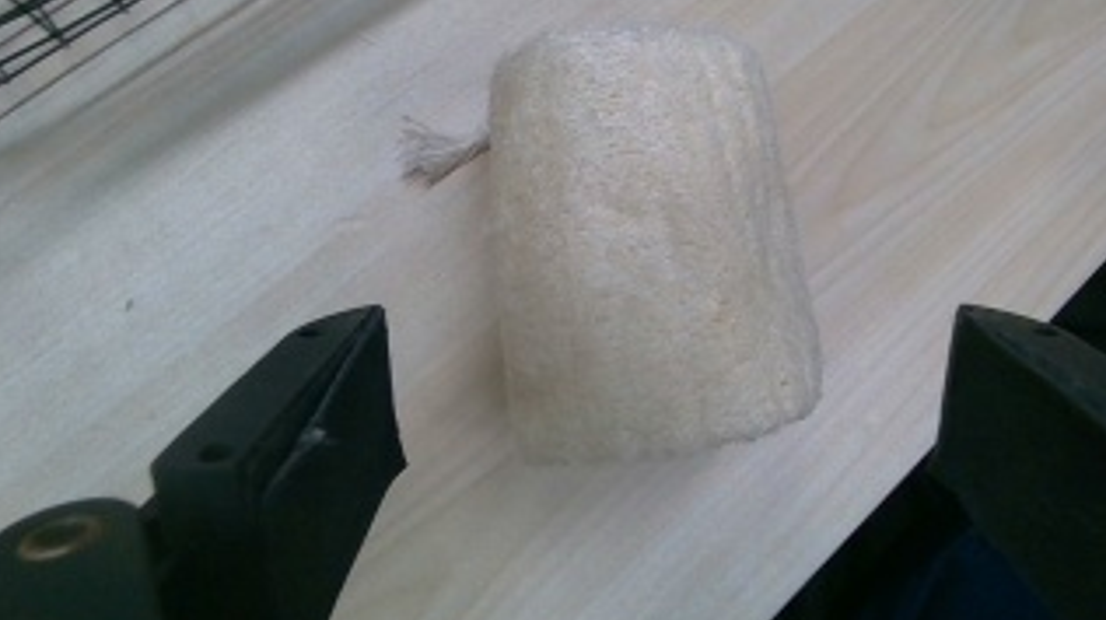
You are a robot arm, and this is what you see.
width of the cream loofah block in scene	2.2 inches.
